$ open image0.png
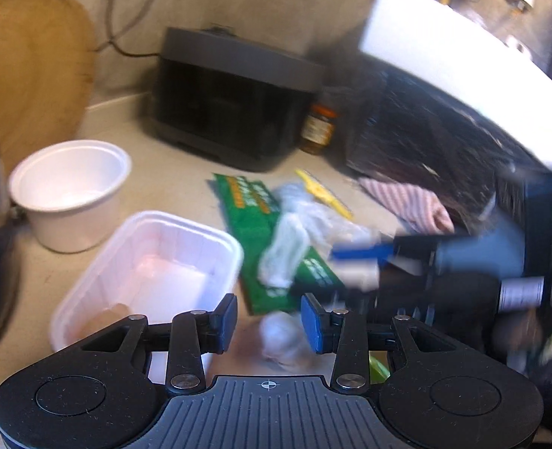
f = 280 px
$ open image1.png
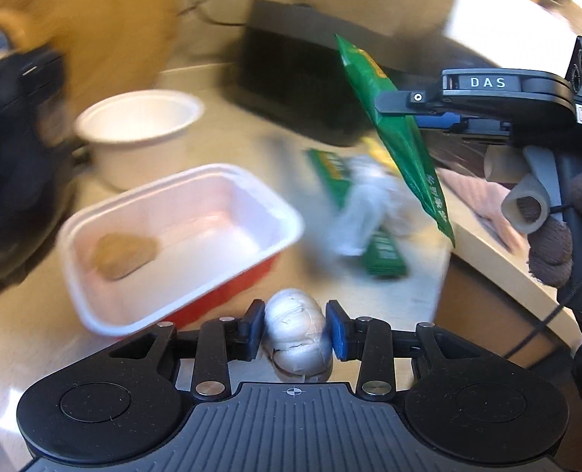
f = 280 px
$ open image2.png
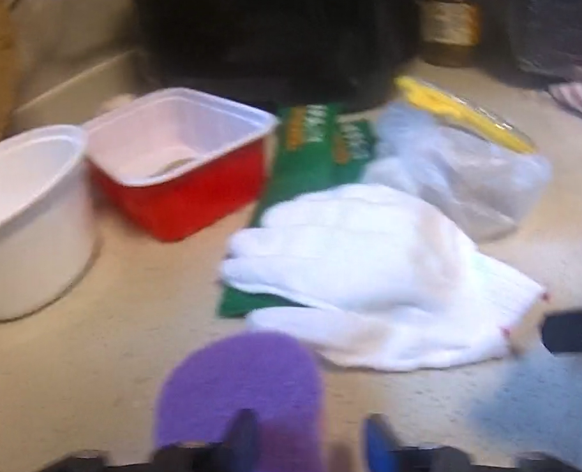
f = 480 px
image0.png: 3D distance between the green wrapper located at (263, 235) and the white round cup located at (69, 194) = 26.3 centimeters
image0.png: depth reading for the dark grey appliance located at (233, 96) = 42.7 centimeters
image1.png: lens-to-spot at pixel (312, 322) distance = 12.1 centimeters
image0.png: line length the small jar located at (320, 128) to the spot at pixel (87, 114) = 51.7 centimeters
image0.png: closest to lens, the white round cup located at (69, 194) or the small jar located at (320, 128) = the white round cup
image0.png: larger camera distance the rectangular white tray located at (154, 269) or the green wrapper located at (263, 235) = the green wrapper
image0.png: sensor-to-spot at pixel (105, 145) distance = 30.0 centimeters
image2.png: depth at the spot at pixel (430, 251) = 23.0 centimeters
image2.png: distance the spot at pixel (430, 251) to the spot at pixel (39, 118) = 50.0 centimeters
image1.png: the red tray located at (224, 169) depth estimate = 26.5 centimeters
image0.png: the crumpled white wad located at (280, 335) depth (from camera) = 24.2 centimeters
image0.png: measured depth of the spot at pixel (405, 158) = 54.9 centimeters
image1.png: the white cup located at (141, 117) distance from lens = 31.2 centimeters
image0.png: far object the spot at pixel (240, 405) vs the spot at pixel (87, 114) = the spot at pixel (87, 114)
